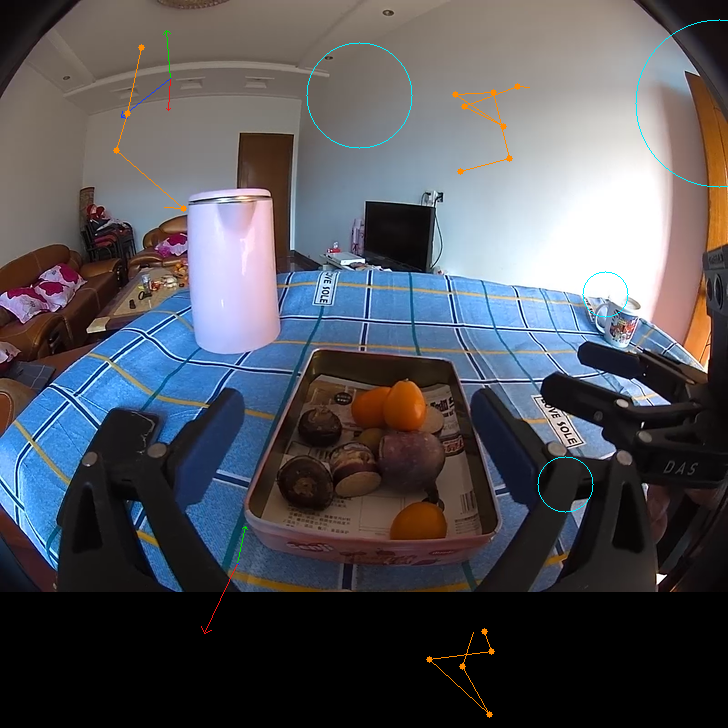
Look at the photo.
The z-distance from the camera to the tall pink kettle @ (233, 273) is 13 in.
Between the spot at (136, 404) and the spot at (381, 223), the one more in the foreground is the spot at (136, 404).
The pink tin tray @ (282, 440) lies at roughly 8 in from the camera.
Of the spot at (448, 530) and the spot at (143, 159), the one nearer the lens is the spot at (448, 530).
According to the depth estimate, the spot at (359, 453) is 7 in from the camera.
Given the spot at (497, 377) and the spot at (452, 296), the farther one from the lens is the spot at (452, 296).
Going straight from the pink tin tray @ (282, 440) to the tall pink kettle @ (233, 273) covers 9 in.
